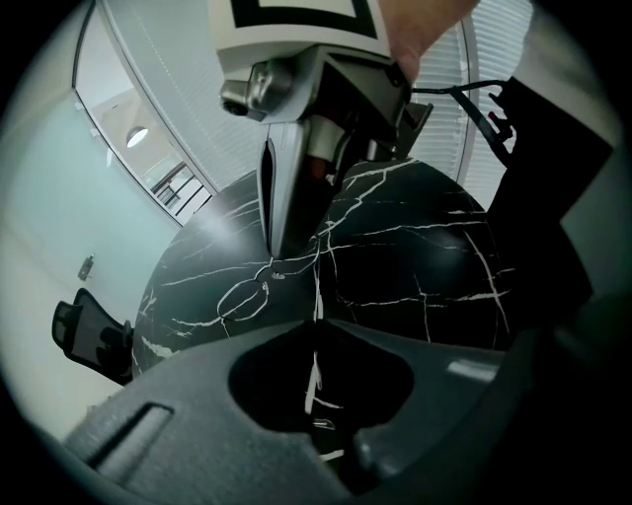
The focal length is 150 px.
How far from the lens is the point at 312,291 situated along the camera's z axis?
15.3 cm

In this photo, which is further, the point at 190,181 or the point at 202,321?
the point at 190,181

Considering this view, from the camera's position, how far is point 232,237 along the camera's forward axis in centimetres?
26.1

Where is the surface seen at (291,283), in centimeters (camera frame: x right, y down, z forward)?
(-2.6, 4.1, 16.6)

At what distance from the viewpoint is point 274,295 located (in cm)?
16.3

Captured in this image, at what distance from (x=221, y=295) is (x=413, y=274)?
241mm

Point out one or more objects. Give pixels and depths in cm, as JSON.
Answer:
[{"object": "black marble table", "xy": [426, 248], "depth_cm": 13.8}]

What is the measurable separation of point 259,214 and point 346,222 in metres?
0.169

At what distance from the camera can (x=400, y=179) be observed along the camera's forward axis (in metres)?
0.214

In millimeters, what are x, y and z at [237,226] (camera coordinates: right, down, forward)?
(-153, -42, 276)

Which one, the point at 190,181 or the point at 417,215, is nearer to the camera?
the point at 417,215

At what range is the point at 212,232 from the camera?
0.307 metres

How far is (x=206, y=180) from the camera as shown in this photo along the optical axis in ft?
2.180

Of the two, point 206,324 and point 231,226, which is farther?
point 231,226

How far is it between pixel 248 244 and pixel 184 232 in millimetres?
364

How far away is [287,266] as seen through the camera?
18.1cm

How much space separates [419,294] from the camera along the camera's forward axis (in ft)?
0.381

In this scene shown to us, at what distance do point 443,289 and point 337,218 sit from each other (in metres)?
0.152
